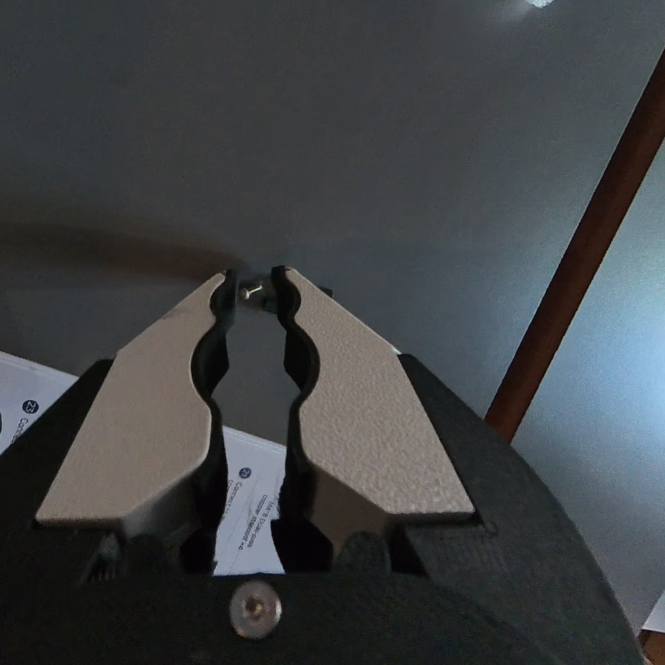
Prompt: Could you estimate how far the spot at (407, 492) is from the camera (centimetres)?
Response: The spot at (407, 492) sits about 7.2 centimetres away.

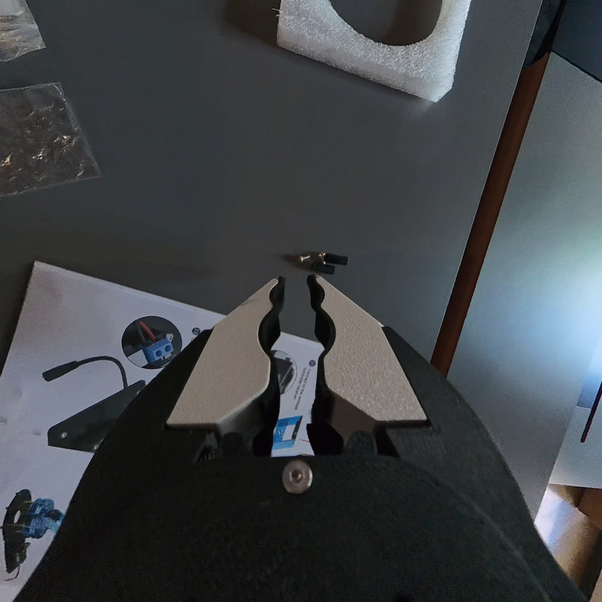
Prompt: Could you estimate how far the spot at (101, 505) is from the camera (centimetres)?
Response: The spot at (101, 505) sits about 4.9 centimetres away.

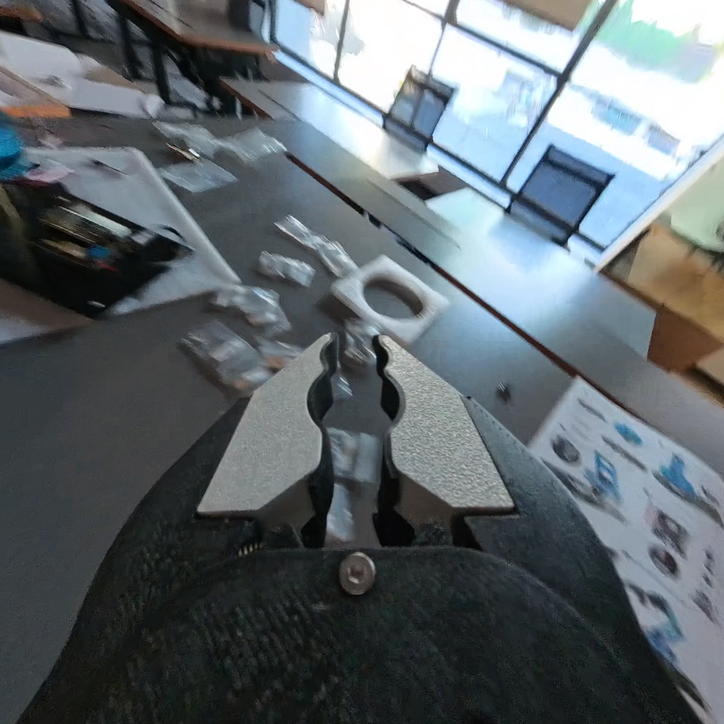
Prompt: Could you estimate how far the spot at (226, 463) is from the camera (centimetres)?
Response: The spot at (226, 463) sits about 7.3 centimetres away.

